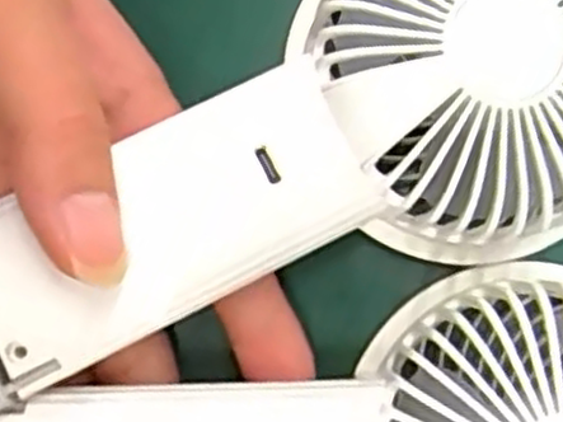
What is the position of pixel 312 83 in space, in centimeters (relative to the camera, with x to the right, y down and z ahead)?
(0.7, -2.8, 19.5)

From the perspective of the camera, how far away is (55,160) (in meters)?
0.173

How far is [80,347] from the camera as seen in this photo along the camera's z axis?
0.626 feet

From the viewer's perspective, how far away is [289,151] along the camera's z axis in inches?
7.50

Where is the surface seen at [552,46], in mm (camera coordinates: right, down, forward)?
(57, -35, 185)

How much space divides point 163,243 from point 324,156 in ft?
0.125

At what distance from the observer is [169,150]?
7.69 inches

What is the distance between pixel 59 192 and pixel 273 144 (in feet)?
0.147

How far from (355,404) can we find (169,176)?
6.3cm

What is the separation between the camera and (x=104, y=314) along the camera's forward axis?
190 millimetres

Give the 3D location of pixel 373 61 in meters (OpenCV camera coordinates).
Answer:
(0.019, -0.032, 0.189)

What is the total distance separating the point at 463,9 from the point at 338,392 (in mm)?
88

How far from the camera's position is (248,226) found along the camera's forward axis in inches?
7.53

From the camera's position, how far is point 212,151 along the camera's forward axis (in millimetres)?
193

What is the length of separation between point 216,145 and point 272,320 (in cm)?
4.9

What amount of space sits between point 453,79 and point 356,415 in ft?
0.243

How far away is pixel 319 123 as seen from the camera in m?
0.191

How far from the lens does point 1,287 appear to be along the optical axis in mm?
192
